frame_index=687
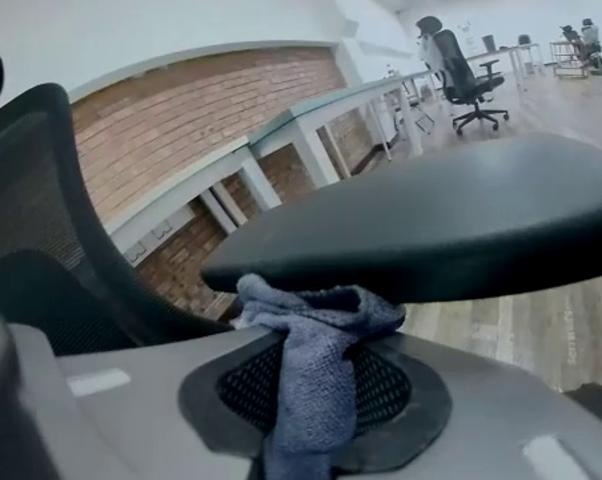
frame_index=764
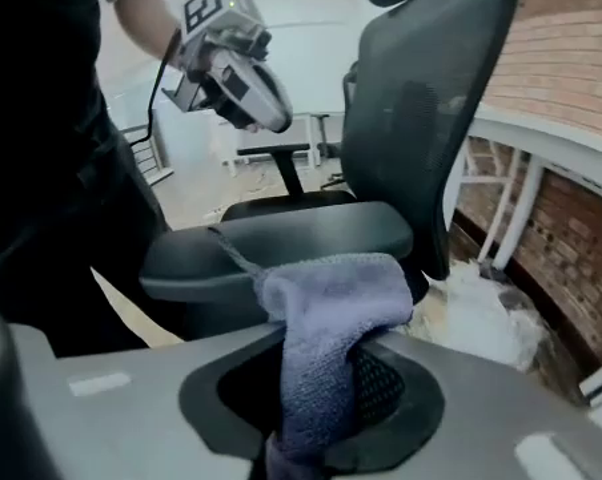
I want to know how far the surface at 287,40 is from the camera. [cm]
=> 210.1
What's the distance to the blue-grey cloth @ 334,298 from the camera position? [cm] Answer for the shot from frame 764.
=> 9.8
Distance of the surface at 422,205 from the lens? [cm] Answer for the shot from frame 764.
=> 28.7
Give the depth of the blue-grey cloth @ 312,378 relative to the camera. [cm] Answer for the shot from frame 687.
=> 8.5
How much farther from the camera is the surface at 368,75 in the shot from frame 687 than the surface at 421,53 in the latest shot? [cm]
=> 160.0
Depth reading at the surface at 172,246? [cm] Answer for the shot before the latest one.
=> 92.0
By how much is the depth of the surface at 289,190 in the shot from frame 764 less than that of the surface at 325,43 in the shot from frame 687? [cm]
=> 78.1
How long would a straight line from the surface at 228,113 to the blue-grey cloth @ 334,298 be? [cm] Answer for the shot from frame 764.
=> 25.7
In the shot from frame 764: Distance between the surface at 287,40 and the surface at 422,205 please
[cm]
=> 334.5
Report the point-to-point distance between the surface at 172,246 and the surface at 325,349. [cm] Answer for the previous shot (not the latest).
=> 105.7
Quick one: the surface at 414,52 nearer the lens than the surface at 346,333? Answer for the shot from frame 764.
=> No
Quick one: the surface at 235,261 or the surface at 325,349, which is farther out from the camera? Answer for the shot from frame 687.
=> surface at 235,261
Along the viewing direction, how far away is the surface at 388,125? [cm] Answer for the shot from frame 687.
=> 213.0
